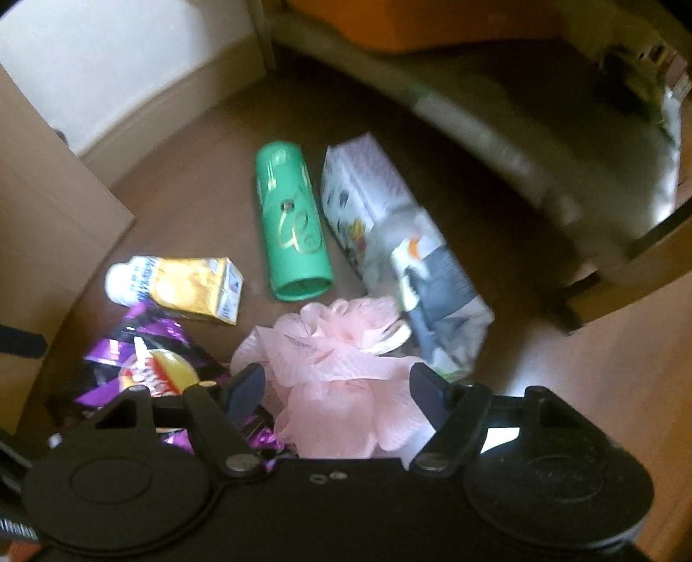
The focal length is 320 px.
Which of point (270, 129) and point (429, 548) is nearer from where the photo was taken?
point (429, 548)

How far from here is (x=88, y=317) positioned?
26.7cm

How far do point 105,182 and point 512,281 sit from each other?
495 mm

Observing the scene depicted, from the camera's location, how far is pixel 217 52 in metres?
0.297

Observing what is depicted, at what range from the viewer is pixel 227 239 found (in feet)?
0.935

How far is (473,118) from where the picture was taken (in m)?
0.200

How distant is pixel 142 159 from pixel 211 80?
139mm

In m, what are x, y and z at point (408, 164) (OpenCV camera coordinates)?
(0.071, -0.136, 0.311)

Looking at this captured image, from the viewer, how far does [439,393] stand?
0.096m

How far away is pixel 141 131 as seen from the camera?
1.022ft

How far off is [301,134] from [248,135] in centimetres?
6.4

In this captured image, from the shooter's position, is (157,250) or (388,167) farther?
(157,250)

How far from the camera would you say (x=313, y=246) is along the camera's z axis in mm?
230

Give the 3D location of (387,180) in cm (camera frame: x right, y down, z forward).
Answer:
(3.7, -9.0, 23.8)

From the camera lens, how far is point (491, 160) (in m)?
0.220

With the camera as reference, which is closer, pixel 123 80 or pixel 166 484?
pixel 166 484

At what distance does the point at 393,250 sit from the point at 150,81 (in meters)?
0.348
